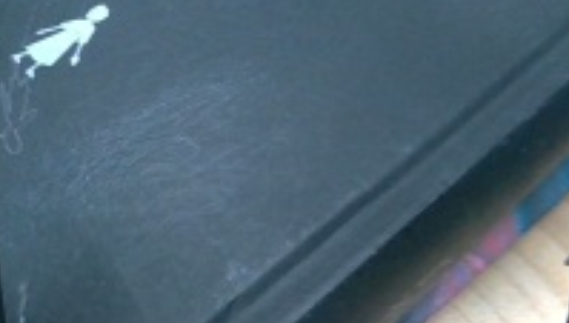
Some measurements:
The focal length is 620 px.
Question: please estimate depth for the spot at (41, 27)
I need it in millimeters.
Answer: 133

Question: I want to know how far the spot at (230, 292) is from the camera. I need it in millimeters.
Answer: 100

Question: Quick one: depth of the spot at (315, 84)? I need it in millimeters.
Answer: 125

